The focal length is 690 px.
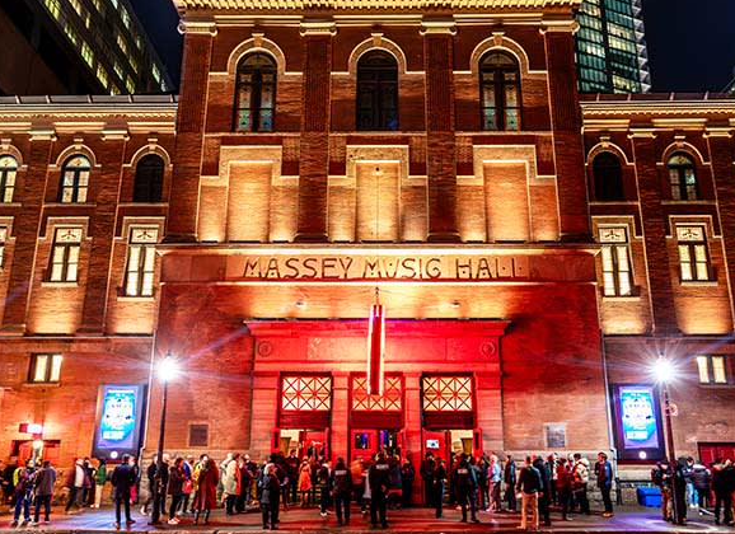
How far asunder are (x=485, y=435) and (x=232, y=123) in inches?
666

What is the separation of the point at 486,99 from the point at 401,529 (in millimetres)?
19413

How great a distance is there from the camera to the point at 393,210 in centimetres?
2933

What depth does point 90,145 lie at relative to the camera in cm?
3345

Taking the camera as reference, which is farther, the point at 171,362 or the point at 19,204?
the point at 19,204

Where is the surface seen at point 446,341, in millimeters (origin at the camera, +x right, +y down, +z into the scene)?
(3096, 2885, 26868)

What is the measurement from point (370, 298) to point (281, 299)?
141 inches

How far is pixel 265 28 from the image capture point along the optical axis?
3134 centimetres

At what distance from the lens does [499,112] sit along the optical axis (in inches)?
1206

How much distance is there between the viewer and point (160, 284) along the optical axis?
28372 mm

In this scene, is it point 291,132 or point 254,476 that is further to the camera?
point 291,132

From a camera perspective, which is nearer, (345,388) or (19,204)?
(345,388)

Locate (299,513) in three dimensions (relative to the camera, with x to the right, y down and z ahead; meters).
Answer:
(-2.33, 8.43, 23.90)

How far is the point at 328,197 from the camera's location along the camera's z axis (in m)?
29.0

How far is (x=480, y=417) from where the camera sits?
26296mm

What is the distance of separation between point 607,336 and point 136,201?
22.5 meters

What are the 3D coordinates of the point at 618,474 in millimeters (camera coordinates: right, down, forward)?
(10186, 8419, 28036)

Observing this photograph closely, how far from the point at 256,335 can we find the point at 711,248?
2089 centimetres

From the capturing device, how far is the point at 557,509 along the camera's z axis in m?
25.9

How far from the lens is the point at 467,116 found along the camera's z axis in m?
30.1

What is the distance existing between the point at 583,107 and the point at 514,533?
21.6m
